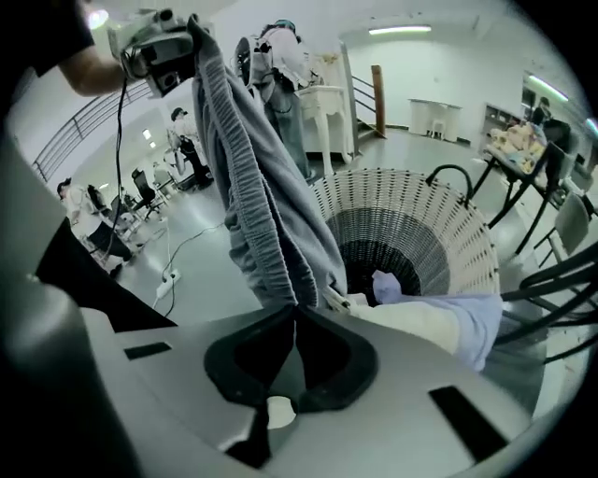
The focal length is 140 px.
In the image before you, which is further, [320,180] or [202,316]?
[202,316]

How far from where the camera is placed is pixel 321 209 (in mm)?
409

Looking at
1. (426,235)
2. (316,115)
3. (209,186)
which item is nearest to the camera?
(426,235)

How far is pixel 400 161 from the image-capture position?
1.220m

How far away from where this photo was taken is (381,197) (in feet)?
1.311

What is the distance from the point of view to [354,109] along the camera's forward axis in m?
1.116

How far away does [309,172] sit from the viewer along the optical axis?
1.223 meters

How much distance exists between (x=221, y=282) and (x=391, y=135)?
10.616 feet

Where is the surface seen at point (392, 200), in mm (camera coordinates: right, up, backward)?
(283, 105, -384)

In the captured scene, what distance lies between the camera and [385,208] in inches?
16.43

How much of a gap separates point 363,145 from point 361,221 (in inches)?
75.84

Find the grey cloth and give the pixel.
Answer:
(266, 216)

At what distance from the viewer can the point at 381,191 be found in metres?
0.388

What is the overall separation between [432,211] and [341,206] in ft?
0.888

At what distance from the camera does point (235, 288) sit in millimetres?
669

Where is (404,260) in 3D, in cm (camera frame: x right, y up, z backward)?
(37.0, -9.6, -43.7)

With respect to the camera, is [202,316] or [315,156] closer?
[202,316]

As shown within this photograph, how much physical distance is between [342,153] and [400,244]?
126.0cm
